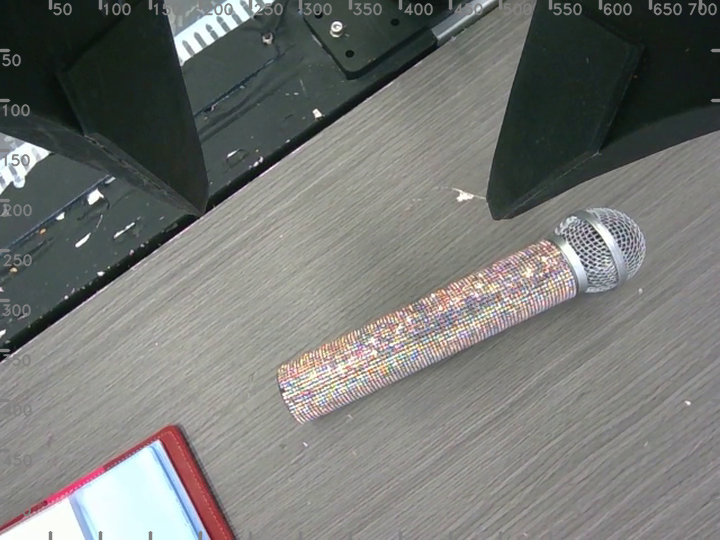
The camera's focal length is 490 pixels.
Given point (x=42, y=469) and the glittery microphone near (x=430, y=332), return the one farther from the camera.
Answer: point (x=42, y=469)
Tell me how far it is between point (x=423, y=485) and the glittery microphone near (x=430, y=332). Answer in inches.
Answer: 4.1 inches
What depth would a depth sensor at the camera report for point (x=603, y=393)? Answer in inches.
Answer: 12.2 inches
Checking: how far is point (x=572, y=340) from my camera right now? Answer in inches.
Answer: 12.5 inches
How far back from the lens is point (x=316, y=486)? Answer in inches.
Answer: 12.3 inches
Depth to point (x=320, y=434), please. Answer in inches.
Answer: 12.5 inches
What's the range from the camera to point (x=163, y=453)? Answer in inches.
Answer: 12.4 inches
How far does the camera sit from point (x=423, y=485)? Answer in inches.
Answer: 12.2 inches
